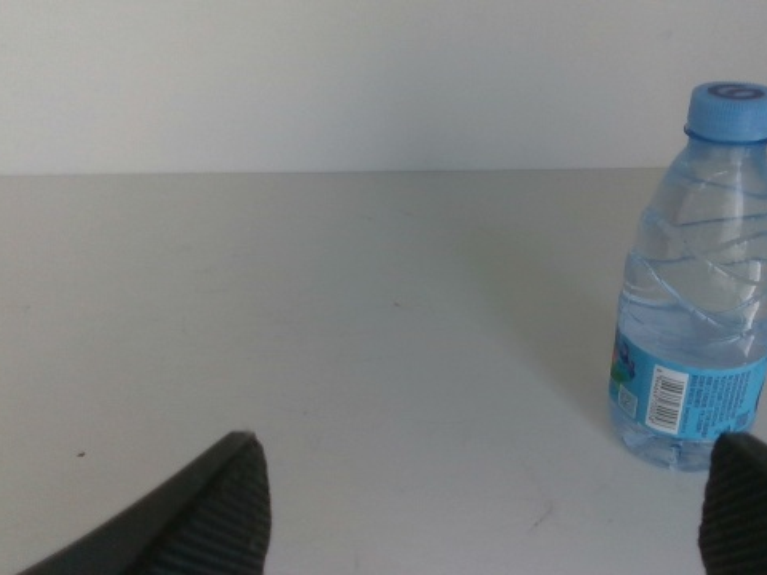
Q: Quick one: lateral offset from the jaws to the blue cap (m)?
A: right: 0.089 metres
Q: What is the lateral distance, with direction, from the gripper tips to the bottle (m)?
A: right: 0.088 metres
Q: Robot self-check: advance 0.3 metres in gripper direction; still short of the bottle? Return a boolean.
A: false
